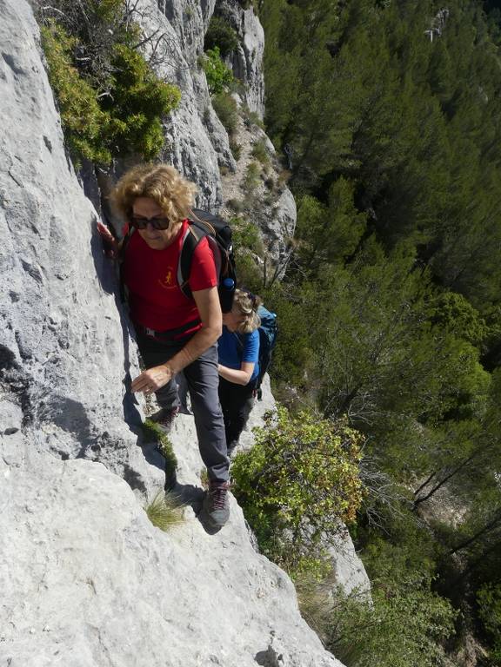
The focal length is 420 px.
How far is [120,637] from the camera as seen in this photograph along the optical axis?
2.11 meters

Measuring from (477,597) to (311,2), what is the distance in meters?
35.1

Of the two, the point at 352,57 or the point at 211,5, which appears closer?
the point at 211,5

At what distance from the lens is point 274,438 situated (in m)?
4.81

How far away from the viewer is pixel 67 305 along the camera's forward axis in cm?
260

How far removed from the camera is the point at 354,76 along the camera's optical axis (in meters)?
22.7

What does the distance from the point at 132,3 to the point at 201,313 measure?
16.4 ft

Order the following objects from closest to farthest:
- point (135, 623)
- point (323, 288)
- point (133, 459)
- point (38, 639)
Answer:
point (38, 639) < point (135, 623) < point (133, 459) < point (323, 288)

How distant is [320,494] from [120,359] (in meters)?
2.86

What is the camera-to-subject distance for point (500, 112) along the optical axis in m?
42.2

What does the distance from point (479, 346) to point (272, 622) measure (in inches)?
981

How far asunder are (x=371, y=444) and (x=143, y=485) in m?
9.66

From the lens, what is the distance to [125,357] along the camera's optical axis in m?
3.19

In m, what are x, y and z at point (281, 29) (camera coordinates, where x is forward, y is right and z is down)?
(25.19, 1.87, -18.39)

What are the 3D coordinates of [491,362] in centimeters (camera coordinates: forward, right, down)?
(2534, 1469, 177)

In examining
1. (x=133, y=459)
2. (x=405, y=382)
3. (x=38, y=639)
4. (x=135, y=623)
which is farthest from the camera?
(x=405, y=382)

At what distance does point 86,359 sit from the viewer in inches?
109

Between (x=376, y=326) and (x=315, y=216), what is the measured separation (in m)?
8.79

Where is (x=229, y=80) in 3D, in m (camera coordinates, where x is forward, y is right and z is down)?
(15.03, -0.77, -9.15)

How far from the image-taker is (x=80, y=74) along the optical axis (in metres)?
3.40

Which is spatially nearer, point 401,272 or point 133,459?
point 133,459

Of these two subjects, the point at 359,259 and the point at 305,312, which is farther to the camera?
the point at 359,259

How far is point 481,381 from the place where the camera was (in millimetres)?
20375
